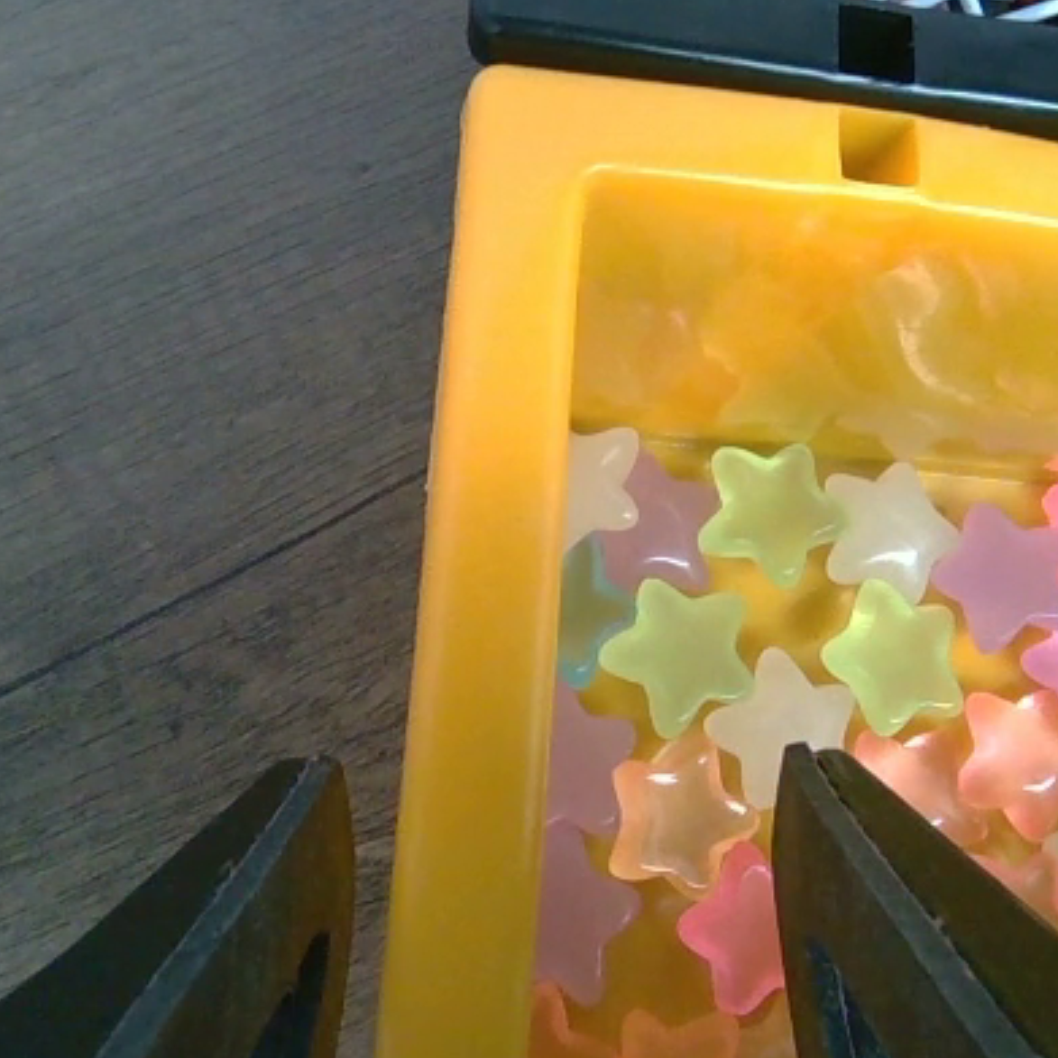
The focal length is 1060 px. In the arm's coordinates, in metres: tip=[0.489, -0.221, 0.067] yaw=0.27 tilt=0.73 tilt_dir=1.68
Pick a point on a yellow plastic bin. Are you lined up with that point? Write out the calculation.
Yellow plastic bin: at (694, 266)
Going straight down, the gripper lands at: (564, 817)
Offset right in the image ~ 0.012 m
Offset up in the image ~ 0.051 m
Image right, in the arm's axes = (cos(yaw), sin(yaw)) = (cos(0.27), sin(0.27)) = (0.964, 0.267)
Image up, in the arm's axes = (-sin(yaw), cos(yaw)) = (-0.267, 0.964)
Move = offset right * image right + offset up * image up = 0.012 * (0.964, 0.267) + 0.051 * (-0.267, 0.964) = (-0.002, 0.052) m
Target = tip + move = (0.489, -0.221) + (-0.002, 0.052) = (0.487, -0.169) m
Distance to move = sqrt((-0.002)**2 + 0.052**2) = 0.052 m
Lined up (within 0.02 m)? 0.052 >= 0.02, so no
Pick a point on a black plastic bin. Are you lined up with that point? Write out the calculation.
Black plastic bin: at (566, 4)
Going straight down, the gripper lands at: (564, 817)
Offset right in the image ~ -0.002 m
Offset up in the image ~ 0.066 m
Image right, in the arm's axes = (cos(yaw), sin(yaw)) = (cos(0.27), sin(0.27)) = (0.964, 0.267)
Image up, in the arm's axes = (-sin(yaw), cos(yaw)) = (-0.267, 0.964)
Move = offset right * image right + offset up * image up = -0.002 * (0.964, 0.267) + 0.066 * (-0.267, 0.964) = (-0.020, 0.063) m
Target = tip + move = (0.489, -0.221) + (-0.020, 0.063) = (0.469, -0.158) m
Distance to move = sqrt((-0.020)**2 + 0.063**2) = 0.066 m
Lined up (within 0.02 m)? 0.066 >= 0.02, so no
